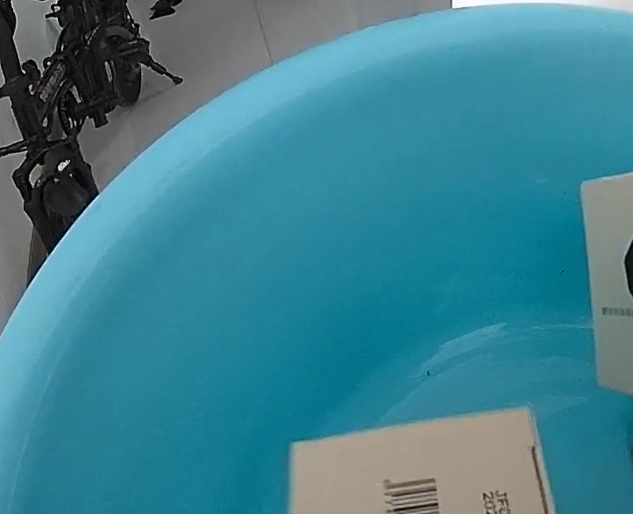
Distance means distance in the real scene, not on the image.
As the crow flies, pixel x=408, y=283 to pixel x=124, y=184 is 92 mm.
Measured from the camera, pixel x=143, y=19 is 2234 mm away.
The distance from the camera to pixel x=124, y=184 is 131 mm.
